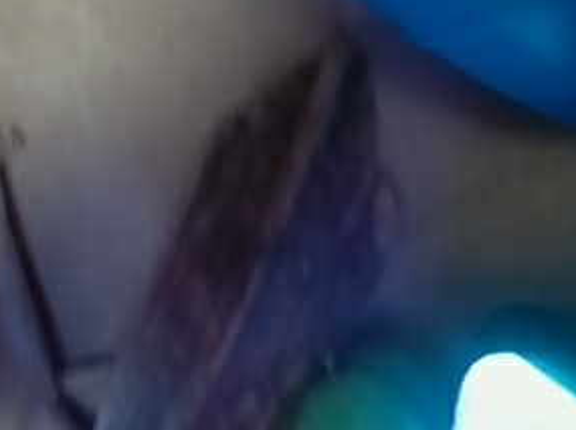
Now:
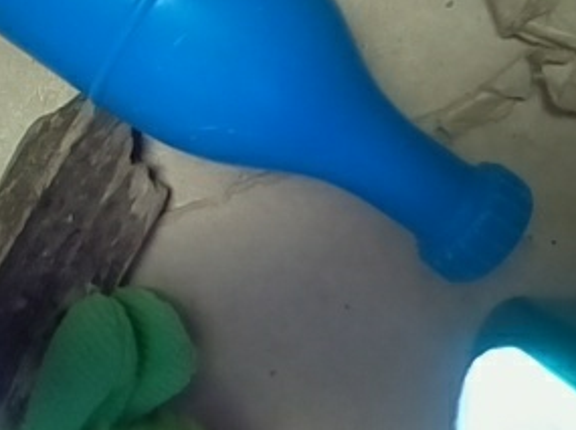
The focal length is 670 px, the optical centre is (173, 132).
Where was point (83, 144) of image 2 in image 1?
[324, 154]
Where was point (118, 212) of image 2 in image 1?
[359, 249]
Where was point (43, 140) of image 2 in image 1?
[246, 147]
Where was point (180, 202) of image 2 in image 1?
[417, 216]
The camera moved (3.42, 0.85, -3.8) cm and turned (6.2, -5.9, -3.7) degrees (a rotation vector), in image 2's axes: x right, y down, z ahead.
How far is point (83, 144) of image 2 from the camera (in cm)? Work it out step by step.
Match in image 1: (324, 154)
Lens distortion: small
With the camera's turn undone = (324, 154) rotated by (-6.2, 5.9, 3.7) degrees = (396, 241)
Shift in x = 396 - 83 = 313 px
Pixels from centre = 396 - 173 = 223 px
Depth = (focal length * move right - pixels from centre * move ahead) / shift = (670 * 3.42 - 223 * (-3.8)) / 313 = (2291.4 - (-847.4)) / 313 = 3138.8 / 313 = 10.0 cm
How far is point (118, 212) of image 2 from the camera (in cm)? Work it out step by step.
Match in image 1: (359, 249)
Lens distortion: small
With the camera's turn undone = (359, 249) rotated by (-6.2, 5.9, 3.7) degrees = (431, 346)
Shift in x = 431 - 118 = 313 px
Pixels from centre = 431 - 173 = 258 px
Depth = (focal length * move right - pixels from centre * move ahead) / shift = (670 * 3.42 - 258 * (-3.8)) / 313 = (2291.4 - (-980.4)) / 313 = 3271.8 / 313 = 10.5 cm
